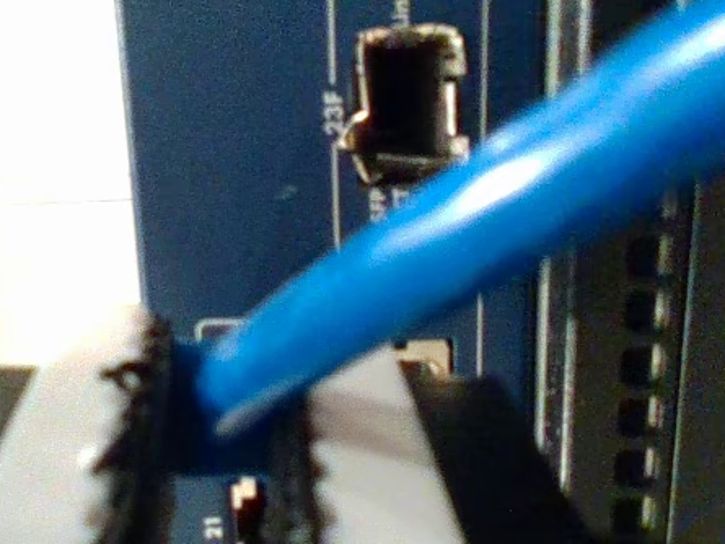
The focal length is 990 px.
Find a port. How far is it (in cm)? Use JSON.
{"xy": [403, 136], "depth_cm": 10.9}
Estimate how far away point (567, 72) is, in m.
0.10
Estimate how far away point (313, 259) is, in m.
0.11
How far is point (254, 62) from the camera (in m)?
0.11
